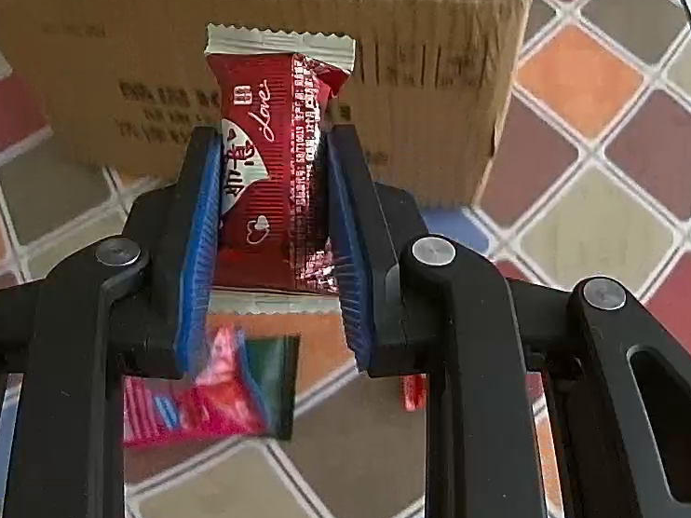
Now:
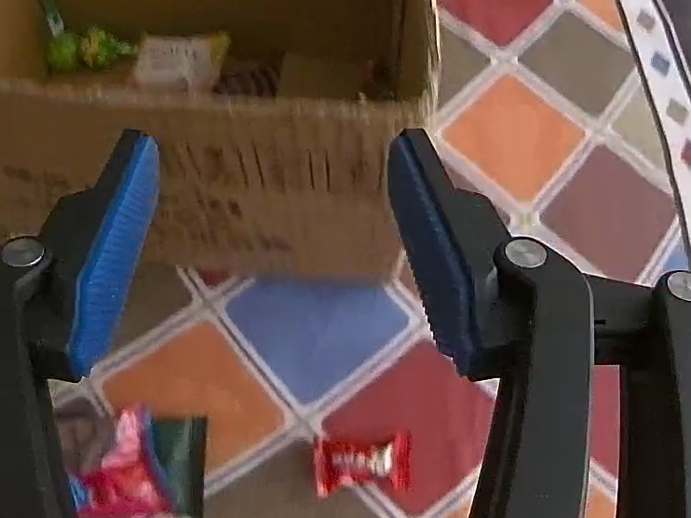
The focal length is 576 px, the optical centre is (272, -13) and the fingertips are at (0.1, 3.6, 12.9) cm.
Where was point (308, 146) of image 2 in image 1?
[424, 37]
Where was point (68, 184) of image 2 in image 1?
[182, 102]
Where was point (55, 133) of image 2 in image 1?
[181, 37]
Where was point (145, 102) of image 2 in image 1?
out of view
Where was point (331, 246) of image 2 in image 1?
[433, 148]
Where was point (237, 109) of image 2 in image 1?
out of view
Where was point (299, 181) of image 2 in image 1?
[411, 75]
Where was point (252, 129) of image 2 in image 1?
[376, 18]
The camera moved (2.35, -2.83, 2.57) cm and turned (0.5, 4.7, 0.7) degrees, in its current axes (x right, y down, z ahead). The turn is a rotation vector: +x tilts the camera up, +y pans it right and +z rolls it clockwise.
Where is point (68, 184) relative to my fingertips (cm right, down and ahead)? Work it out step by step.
Match in image 1: (182, 102)
Lens distortion: too large to triangulate
Depth by eye ≈ 20.5 cm
Right of the camera ≈ -8.0 cm
Down from the camera ≈ 7.7 cm
From the fingertips = (right, down, depth) - fingertips = (-8.0, 7.7, 20.5) - (0.1, 3.6, 12.9) = (-8.1, 4.1, 7.6) cm
Between the fingers? no
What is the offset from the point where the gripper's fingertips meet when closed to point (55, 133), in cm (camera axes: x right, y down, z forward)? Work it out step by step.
Match in image 1: (181, 37)
Lens distortion: too large to triangulate
Depth by eye ≈ 17.7 cm
Right of the camera ≈ -7.2 cm
Down from the camera ≈ 4.8 cm
From the fingertips = (right, down, depth) - fingertips = (-7.2, 4.8, 17.7) - (0.1, 3.6, 12.9) = (-7.3, 1.2, 4.8) cm
Between the fingers? no
